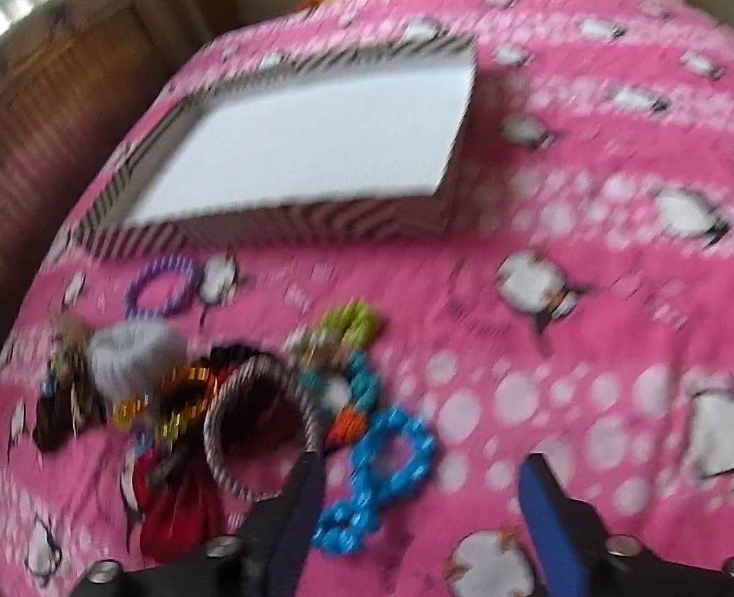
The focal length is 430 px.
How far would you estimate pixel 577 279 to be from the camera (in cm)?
19.3

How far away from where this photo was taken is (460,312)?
0.201m

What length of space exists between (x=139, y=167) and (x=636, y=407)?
46.2 cm

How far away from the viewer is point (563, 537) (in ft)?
0.230

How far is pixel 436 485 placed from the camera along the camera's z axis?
6.19 inches

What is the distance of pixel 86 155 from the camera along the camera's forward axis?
575mm

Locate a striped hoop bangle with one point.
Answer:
[258, 424]

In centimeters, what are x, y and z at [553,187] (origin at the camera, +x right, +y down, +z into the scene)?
(11.0, -7.0, 23.4)

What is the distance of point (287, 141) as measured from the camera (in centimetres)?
34.0

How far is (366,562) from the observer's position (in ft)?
0.478

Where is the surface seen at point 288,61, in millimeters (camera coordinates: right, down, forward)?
(-86, -245, 387)

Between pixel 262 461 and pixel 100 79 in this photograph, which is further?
pixel 100 79

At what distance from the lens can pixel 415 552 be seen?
0.143 meters

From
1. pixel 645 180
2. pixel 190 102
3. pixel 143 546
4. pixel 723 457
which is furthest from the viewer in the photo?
pixel 190 102

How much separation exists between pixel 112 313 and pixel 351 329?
0.210m

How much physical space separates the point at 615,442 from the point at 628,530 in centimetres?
3.7

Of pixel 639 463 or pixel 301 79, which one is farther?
pixel 301 79

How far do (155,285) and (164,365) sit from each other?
0.385 feet
